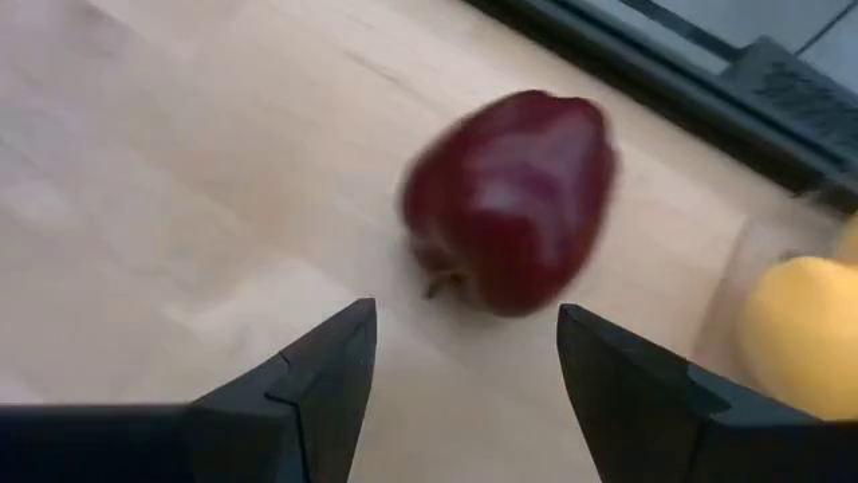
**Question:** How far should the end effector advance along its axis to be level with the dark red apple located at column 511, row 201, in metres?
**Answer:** approximately 0.030 metres

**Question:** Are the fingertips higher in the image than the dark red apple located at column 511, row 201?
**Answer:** no

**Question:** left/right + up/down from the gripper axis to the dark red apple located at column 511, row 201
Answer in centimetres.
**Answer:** right by 1.2 centimetres, up by 2.1 centimetres

